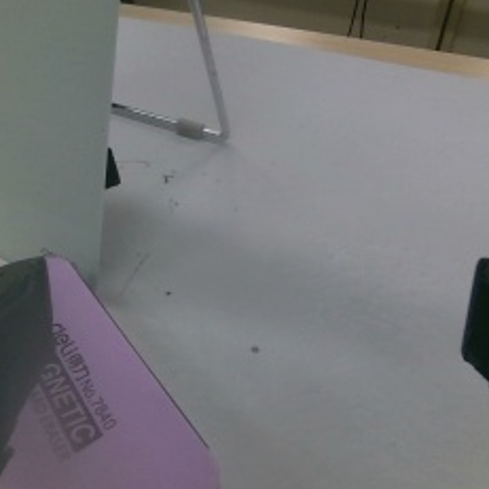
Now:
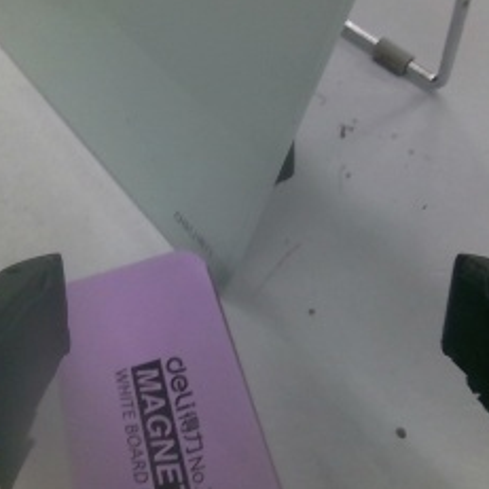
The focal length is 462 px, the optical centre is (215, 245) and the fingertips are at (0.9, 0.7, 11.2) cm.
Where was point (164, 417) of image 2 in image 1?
[67, 392]
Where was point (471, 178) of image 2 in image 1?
[265, 187]
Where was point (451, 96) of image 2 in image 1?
[237, 143]
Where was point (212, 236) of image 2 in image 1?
[74, 253]
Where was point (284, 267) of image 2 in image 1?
[141, 271]
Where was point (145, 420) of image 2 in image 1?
[51, 399]
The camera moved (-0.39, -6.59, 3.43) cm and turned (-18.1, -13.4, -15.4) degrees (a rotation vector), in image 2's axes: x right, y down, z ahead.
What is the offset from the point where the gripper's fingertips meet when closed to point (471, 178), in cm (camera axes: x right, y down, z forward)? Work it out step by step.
Same point in image 1: (265, 187)
Lens distortion: small
With the camera's turn undone = (265, 187) rotated by (18.1, 13.4, 15.4) degrees = (427, 54)
Parallax in y = 54 - 178 = -124 px
Pixels from centre = 54 - 245 = -191 px
Depth = (focal length * move down - pixels from centre * move ahead) / parallax = (462 * (-6.59) - (-191) * 3.43) / (-124) = (-3044.58 - (-655.13)) / (-124) = -2389.45 / (-124) = 19.3 cm
Right of the camera = (x - centre x) * depth / focal length = (471 - 215) * 19.3 / 462 = 10.7 cm
Down from the camera = (y - centre y) * depth / focal length = (178 - 245) * 19.3 / 462 = -2.8 cm
Offset = (right, down, depth) - fingertips = (10.7, -2.8, 19.3) - (0.9, 0.7, 11.2) = (9.8, -3.5, 8.1) cm
Is that point where the fingertips would close? no
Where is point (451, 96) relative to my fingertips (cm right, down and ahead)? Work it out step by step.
Same point in image 1: (237, 143)
Lens distortion: small
With the camera's turn undone = (237, 143) rotated by (18.1, 13.4, 15.4) degrees = (413, -8)
Parallax in y = -8 - 96 = -104 px
Pixels from centre = -8 - 245 = -253 px
Depth = (focal length * move down - pixels from centre * move ahead) / parallax = (462 * (-6.59) - (-253) * 3.43) / (-104) = (-3044.58 - (-867.79)) / (-104) = -2176.79 / (-104) = 20.9 cm
Right of the camera = (x - centre x) * depth / focal length = (451 - 215) * 20.9 / 462 = 10.7 cm
Down from the camera = (y - centre y) * depth / focal length = (96 - 245) * 20.9 / 462 = -6.7 cm
Offset = (right, down, depth) - fingertips = (10.7, -6.7, 20.9) - (0.9, 0.7, 11.2) = (9.8, -7.4, 9.7) cm
Is that point where the fingertips would close? no
